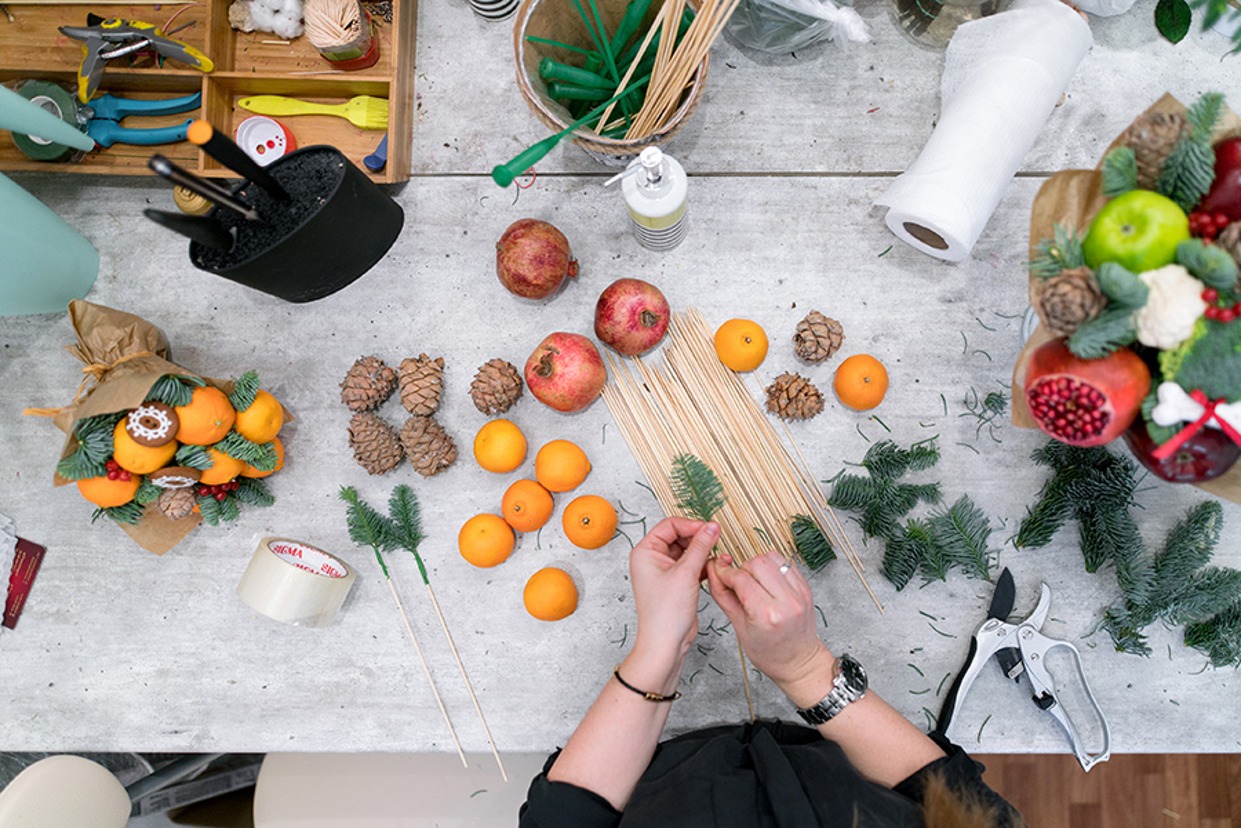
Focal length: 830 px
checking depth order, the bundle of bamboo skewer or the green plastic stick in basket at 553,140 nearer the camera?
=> the green plastic stick in basket
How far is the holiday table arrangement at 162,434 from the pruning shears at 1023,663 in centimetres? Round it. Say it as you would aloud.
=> ninety-one centimetres
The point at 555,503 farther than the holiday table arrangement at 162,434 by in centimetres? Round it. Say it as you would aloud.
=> fourteen centimetres
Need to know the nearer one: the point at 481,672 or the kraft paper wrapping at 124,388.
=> the kraft paper wrapping at 124,388
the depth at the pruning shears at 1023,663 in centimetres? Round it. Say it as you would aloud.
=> eighty-eight centimetres
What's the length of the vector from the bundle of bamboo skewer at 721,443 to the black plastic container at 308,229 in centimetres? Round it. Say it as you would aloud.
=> forty-eight centimetres
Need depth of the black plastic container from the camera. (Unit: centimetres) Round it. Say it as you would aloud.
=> seventy-eight centimetres
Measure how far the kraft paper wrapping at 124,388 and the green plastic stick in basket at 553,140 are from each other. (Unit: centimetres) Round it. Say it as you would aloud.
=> forty-eight centimetres
